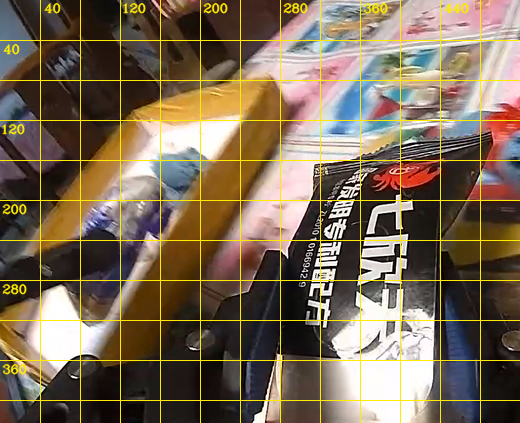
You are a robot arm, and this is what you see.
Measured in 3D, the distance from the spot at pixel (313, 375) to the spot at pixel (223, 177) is 23 cm.
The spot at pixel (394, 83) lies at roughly 33 cm from the camera.
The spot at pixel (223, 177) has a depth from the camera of 32 cm.
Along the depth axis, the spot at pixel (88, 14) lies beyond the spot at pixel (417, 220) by 319 cm.
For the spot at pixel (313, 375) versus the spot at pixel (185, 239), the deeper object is the spot at pixel (185, 239).
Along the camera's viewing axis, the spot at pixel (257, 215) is 31 cm out.
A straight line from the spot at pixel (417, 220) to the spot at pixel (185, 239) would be 21 cm long.
